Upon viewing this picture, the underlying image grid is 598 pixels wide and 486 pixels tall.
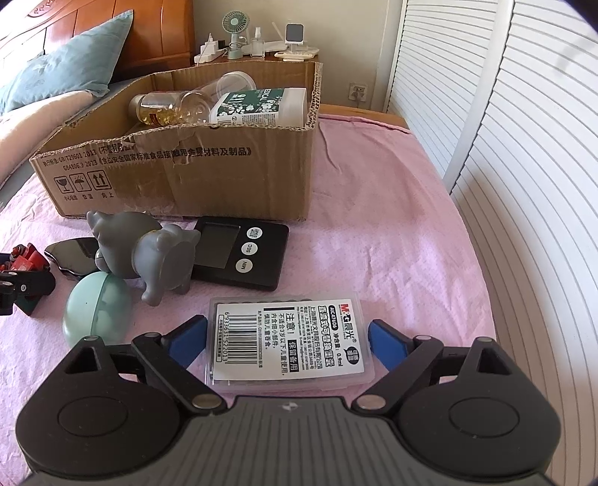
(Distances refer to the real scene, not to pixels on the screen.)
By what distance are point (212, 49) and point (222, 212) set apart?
0.996 meters

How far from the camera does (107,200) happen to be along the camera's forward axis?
0.629 feet

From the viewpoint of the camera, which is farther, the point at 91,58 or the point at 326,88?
the point at 326,88

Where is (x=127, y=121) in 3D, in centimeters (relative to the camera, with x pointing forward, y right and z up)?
(28.9, -21.4, 17.7)

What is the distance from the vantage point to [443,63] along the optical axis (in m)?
0.539

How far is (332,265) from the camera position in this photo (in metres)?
0.184

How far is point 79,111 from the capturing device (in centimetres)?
63.0

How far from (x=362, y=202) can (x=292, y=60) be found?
87.0 cm

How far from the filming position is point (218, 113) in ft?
0.698

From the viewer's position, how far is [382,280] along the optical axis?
0.581 feet

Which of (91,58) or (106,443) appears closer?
(106,443)

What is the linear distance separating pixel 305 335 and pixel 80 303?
13.6cm

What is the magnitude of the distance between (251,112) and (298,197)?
93mm

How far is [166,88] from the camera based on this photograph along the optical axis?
12.91 inches

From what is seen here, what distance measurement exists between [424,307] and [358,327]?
5.8cm

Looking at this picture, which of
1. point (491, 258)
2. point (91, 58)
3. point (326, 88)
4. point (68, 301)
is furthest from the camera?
point (326, 88)

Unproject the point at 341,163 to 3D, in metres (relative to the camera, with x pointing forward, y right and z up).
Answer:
(0.264, 0.051, 0.092)

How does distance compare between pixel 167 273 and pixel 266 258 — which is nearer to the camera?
pixel 167 273

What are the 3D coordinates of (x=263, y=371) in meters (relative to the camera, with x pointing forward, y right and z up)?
(0.120, -0.012, -0.053)

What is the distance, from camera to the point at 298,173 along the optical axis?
0.165m

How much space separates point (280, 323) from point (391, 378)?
8.3cm

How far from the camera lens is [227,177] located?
17.1 centimetres

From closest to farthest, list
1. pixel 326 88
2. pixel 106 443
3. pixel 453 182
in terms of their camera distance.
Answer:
pixel 106 443, pixel 453 182, pixel 326 88
